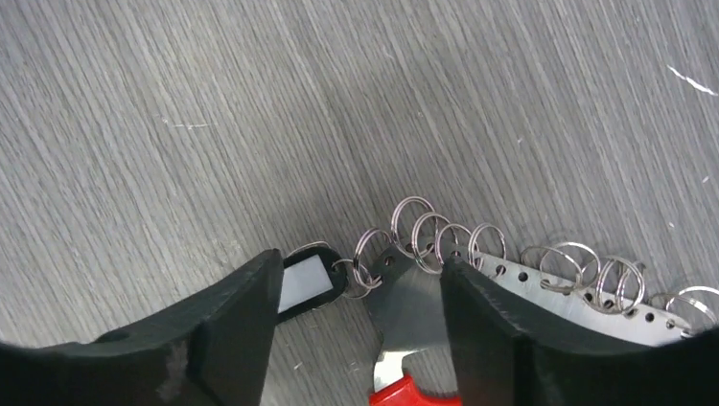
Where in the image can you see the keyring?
(428, 244)

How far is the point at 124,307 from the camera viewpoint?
0.158 m

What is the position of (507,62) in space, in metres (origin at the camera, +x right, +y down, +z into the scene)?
(0.060, -0.056, 0.166)

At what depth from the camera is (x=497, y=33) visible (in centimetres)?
16.6

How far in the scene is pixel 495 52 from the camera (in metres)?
0.166

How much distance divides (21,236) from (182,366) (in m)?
0.126

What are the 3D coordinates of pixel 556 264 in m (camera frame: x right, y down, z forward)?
(0.083, 0.026, 0.171)

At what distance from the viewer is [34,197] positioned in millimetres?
155

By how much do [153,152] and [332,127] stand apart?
0.068 meters

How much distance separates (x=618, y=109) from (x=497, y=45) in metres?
0.058

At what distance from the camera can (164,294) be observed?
159 mm

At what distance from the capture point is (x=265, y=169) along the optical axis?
0.527 feet

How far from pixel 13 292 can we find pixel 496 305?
172 mm

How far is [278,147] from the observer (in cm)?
16.1

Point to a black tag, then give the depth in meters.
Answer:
(308, 279), 0.162 meters

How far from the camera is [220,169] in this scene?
0.159 metres
